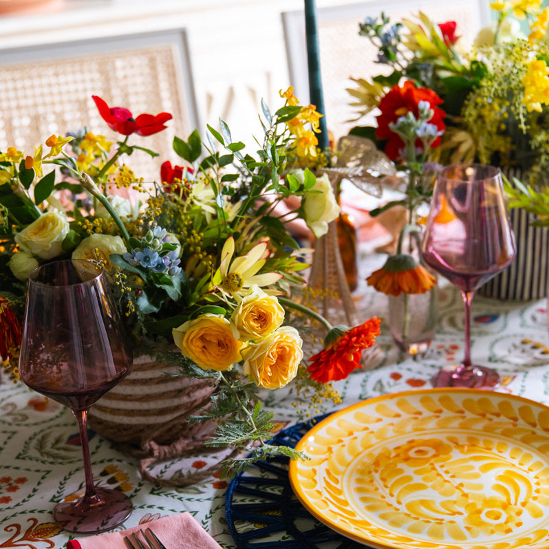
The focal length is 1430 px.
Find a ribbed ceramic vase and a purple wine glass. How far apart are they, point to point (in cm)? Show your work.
Ribbed ceramic vase: at (528, 259), depth: about 166.3 cm
Purple wine glass: at (76, 369), depth: about 120.1 cm
Gap across the image: about 47.0 cm
Depth gap = 166.3 - 120.1 = 46.2 cm
Total distance = sqrt(gap across the image^2 + depth gap^2) = sqrt(47.0^2 + 46.2^2) = 65.9 cm
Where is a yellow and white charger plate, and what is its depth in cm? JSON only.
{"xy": [455, 474], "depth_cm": 129.7}
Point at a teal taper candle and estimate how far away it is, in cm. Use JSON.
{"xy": [314, 54], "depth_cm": 150.9}
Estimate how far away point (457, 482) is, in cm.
128.5
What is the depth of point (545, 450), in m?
1.319
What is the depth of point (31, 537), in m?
1.260
